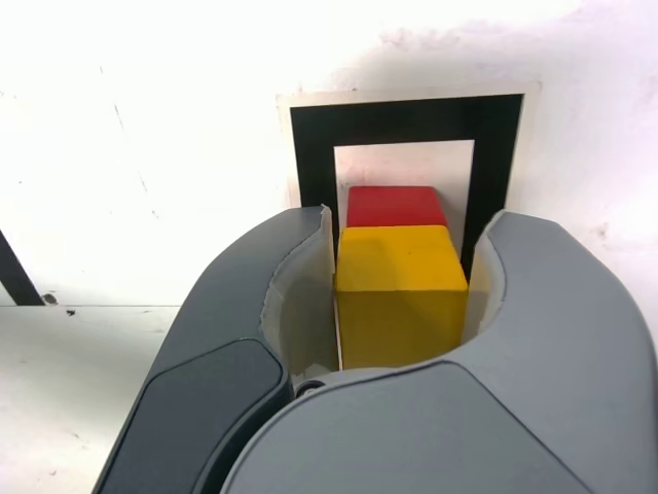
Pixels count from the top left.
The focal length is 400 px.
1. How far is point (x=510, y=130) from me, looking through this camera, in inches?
The range from the camera to point (x=510, y=130) is 6.8 inches.
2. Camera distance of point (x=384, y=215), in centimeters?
The estimated depth of point (x=384, y=215) from the camera is 16.0 centimeters.
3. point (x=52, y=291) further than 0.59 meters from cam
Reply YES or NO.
NO
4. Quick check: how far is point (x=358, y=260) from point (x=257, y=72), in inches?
Point (x=358, y=260) and point (x=257, y=72) sit about 3.7 inches from each other.
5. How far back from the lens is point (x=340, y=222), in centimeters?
Looking through the camera, point (x=340, y=222) is about 20.2 centimeters away.
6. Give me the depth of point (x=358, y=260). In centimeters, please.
Looking through the camera, point (x=358, y=260) is about 13.2 centimeters away.
